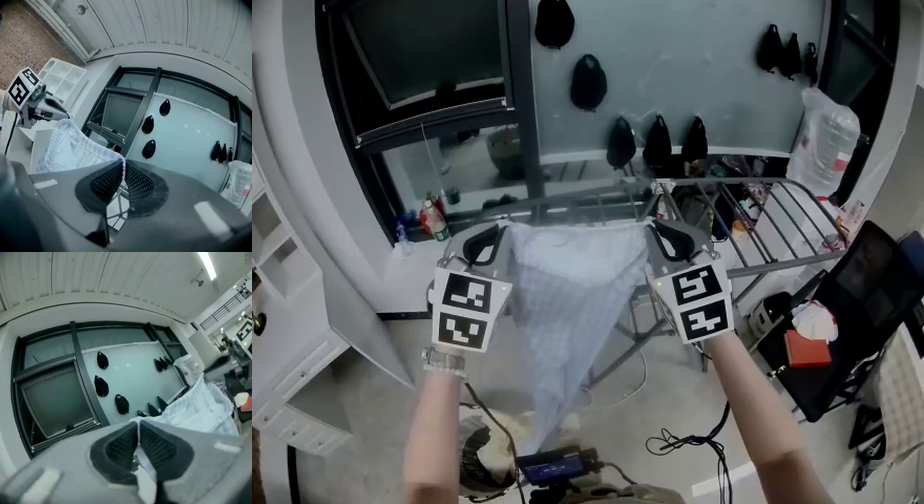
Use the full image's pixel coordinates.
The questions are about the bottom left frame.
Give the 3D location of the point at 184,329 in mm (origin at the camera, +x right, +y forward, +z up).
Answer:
(1876, 2142, 1593)

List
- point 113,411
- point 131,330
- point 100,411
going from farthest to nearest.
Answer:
point 131,330, point 113,411, point 100,411

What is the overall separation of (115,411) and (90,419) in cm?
28.6

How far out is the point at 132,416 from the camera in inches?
39.24

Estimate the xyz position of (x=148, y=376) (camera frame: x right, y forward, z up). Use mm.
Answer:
(354, 1306, 18)

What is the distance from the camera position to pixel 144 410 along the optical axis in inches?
42.25

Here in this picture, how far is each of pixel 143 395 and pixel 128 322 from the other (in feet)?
5.041

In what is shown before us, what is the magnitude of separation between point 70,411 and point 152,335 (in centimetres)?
213.4

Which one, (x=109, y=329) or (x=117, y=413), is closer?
(x=117, y=413)

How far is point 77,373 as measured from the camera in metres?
0.891

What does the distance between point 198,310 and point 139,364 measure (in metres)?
3.505

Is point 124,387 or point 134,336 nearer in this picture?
point 124,387

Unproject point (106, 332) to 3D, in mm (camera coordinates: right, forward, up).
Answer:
(-376, 1452, 847)

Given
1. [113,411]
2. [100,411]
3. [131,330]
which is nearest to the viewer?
[100,411]

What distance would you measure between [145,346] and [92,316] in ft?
3.553

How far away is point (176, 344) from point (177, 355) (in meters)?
0.361

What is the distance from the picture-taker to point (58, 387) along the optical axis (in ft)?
2.878

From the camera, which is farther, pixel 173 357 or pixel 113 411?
pixel 173 357

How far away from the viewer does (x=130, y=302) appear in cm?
133.0

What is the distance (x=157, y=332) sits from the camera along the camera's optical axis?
1768 mm

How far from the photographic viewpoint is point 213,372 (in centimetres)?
14.7

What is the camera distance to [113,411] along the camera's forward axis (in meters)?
0.946

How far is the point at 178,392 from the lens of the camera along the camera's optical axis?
4.634 ft
